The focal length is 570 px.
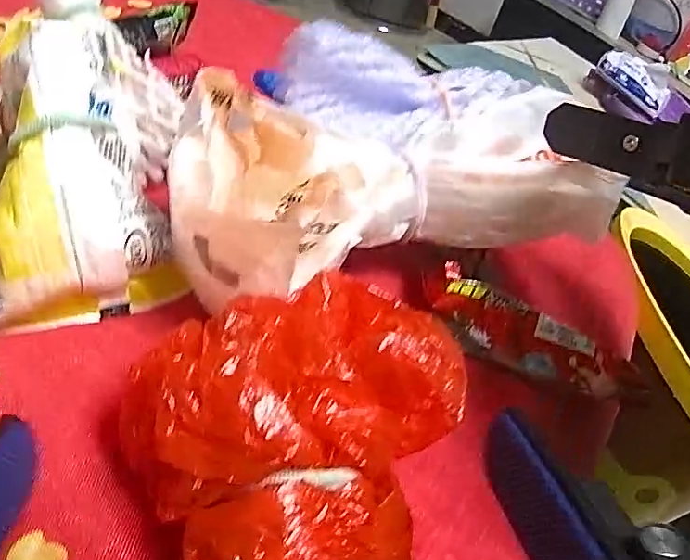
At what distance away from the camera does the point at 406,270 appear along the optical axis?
215mm

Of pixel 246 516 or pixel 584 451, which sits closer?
pixel 246 516

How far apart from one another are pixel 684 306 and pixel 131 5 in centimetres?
55.8

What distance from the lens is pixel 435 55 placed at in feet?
2.999

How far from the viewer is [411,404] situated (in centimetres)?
12.2

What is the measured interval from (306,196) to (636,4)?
230.4cm

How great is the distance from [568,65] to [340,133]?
1.239 meters

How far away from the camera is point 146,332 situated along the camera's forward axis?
16.2 centimetres

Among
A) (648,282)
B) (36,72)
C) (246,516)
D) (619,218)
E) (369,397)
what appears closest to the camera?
(246,516)

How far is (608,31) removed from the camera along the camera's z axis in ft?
5.880

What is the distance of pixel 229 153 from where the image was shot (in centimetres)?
15.6

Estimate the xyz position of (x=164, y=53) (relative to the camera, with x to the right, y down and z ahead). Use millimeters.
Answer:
(-85, -110, 251)

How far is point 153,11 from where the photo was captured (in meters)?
0.243

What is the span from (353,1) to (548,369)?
246.2cm

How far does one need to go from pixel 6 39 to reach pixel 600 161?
30.7cm

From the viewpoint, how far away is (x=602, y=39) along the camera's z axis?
1688 mm

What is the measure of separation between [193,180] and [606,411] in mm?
179

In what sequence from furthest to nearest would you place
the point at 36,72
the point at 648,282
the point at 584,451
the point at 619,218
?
the point at 648,282
the point at 619,218
the point at 584,451
the point at 36,72

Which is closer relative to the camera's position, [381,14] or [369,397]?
[369,397]

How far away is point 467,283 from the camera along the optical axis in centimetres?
20.4

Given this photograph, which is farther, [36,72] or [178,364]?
[36,72]

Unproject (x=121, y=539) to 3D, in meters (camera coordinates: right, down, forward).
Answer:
(-0.050, 0.061, 0.116)

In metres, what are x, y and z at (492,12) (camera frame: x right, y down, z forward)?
(0.708, -1.193, 2.335)
